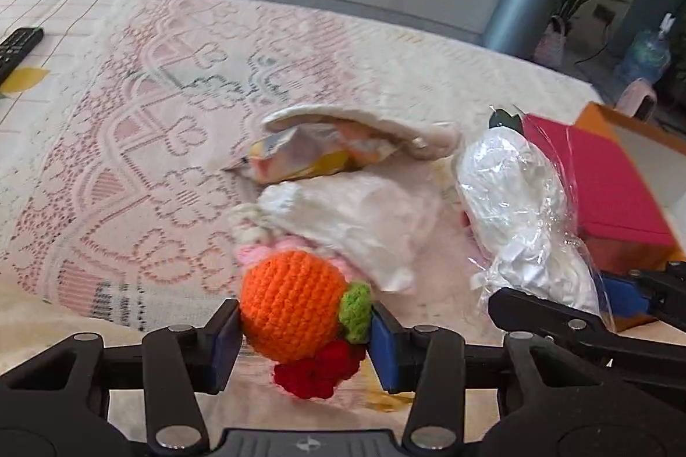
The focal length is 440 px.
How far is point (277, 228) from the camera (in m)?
0.278
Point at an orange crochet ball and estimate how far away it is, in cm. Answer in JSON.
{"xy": [291, 295], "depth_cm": 13.4}
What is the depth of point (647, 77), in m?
1.873
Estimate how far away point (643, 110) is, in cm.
148.0
